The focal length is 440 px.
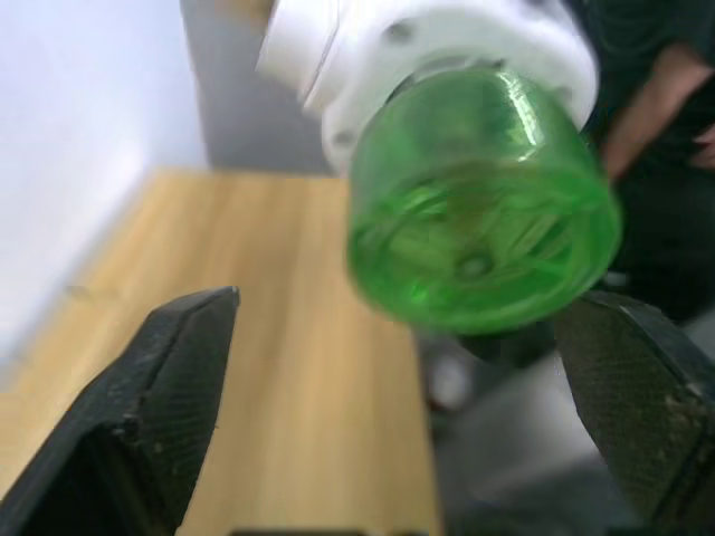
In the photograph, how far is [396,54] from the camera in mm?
92

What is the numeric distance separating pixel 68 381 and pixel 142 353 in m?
0.30

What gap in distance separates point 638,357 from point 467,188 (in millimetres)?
39

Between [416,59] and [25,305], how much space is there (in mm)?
357

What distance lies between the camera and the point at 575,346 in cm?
8.7

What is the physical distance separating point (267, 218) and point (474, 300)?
411 millimetres

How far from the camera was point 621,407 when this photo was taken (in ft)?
0.24

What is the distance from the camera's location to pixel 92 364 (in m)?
0.32

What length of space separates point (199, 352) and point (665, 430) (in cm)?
7.3

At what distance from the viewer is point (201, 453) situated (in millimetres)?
73

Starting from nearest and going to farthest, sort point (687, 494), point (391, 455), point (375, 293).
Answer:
point (687, 494)
point (375, 293)
point (391, 455)

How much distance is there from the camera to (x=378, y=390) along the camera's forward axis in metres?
0.31

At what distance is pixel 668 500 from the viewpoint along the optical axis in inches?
2.47

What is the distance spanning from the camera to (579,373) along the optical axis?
8.7cm

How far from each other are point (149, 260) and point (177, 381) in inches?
15.17

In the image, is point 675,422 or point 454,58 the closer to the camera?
point 675,422

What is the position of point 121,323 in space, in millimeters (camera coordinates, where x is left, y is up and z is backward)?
(192, -45, -350)

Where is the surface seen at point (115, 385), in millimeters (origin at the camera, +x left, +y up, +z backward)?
(34, -17, -61)

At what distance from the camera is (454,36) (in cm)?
9.0

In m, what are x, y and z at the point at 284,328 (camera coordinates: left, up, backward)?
(0.060, -0.049, -0.351)

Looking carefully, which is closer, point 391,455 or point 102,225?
point 391,455

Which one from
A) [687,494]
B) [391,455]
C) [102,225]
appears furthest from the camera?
[102,225]
